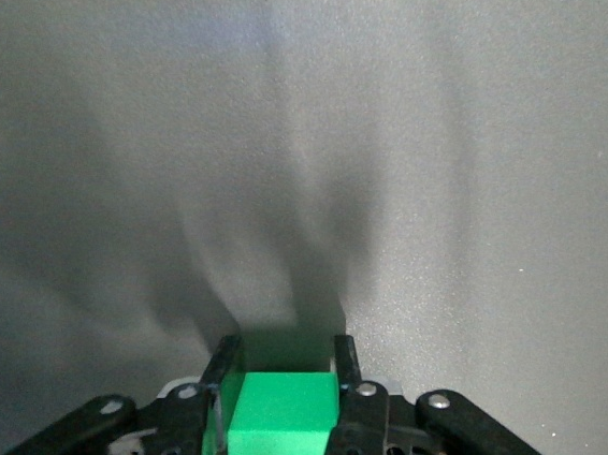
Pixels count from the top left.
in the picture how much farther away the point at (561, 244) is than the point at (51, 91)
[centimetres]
Approx. 2.1 centimeters.
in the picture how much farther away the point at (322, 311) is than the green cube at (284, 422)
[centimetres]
Approx. 3.0 centimeters.
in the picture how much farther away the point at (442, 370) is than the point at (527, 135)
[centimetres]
Approx. 2.5 centimeters.
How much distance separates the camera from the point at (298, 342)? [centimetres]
Approx. 16.2 centimeters.
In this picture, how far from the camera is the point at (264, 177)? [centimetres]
Approx. 14.3 centimeters.
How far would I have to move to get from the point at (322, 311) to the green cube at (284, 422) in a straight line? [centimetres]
Approx. 4.3 centimeters.
